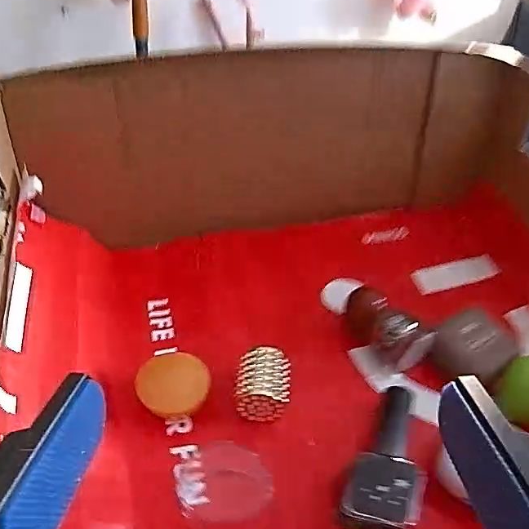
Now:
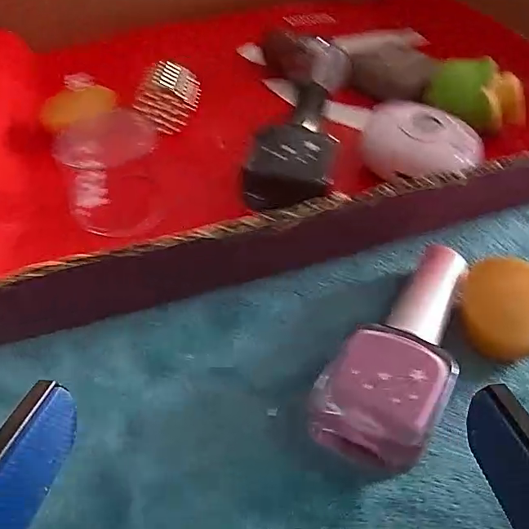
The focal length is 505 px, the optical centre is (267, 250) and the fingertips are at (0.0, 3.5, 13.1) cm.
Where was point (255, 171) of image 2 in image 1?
[353, 514]
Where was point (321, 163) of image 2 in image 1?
[409, 502]
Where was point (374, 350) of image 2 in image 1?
out of view
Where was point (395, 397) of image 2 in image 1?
out of view
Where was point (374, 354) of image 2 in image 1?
out of view
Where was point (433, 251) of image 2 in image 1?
out of view
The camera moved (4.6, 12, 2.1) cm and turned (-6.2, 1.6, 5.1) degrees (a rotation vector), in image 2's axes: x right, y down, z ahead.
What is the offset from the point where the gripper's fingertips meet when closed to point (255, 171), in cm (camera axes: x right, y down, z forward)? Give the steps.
Match in image 1: (353, 514)
Lens distortion: too large to triangulate
Estimated depth: about 18.9 cm
Right of the camera = (x - centre x) * depth / focal length = (255 - 267) * 18.9 / 505 = -0.4 cm
Down from the camera = (y - centre y) * depth / focal length = (171 - 250) * 18.9 / 505 = -3.0 cm
From the fingertips = (right, down, depth) - fingertips = (-0.4, -3.0, 18.9) - (0.0, 3.5, 13.1) = (-0.4, -6.5, 5.8) cm
Between the fingers? no
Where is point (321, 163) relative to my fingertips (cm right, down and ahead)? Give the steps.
Match in image 1: (409, 502)
Lens distortion: too large to triangulate
Estimated depth: about 19.2 cm
Right of the camera = (x - centre x) * depth / focal length = (321 - 267) * 19.2 / 505 = 2.1 cm
Down from the camera = (y - centre y) * depth / focal length = (163 - 250) * 19.2 / 505 = -3.3 cm
From the fingertips = (right, down, depth) - fingertips = (2.1, -3.3, 19.2) - (0.0, 3.5, 13.1) = (2.1, -6.8, 6.1) cm
Between the fingers? no
